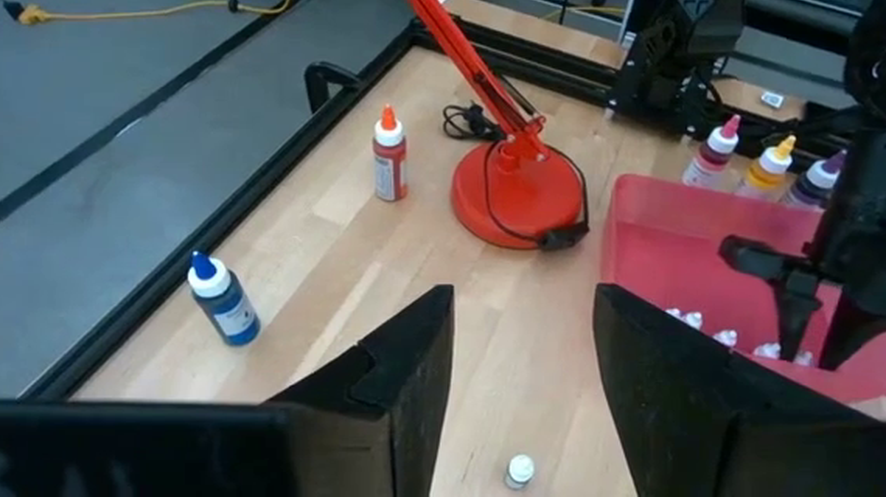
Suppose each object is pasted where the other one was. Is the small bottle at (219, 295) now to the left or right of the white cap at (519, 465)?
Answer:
right
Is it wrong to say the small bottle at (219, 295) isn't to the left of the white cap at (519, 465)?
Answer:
yes
